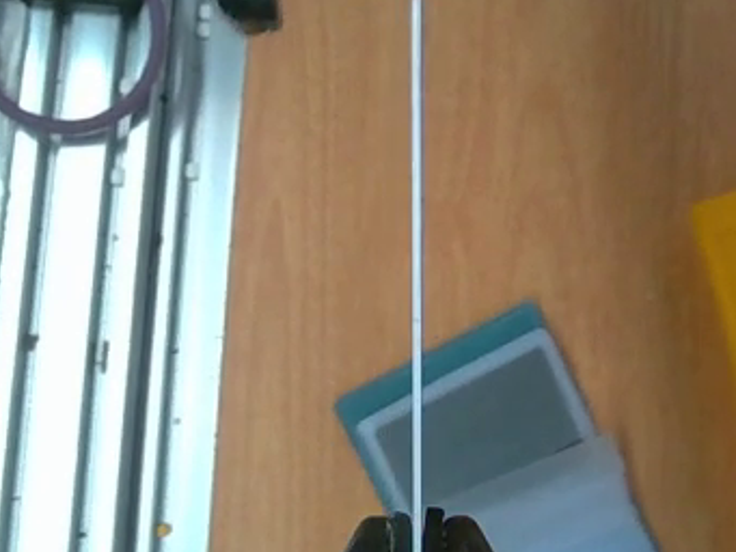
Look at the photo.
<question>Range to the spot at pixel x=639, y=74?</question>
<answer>41.8 centimeters</answer>
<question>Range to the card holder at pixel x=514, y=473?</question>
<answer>37.2 centimeters</answer>
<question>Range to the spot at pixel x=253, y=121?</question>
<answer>40.0 centimeters</answer>
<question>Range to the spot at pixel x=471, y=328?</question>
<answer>39.3 centimeters</answer>
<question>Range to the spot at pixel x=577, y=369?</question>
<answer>39.7 centimeters</answer>
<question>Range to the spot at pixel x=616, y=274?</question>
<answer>40.4 centimeters</answer>
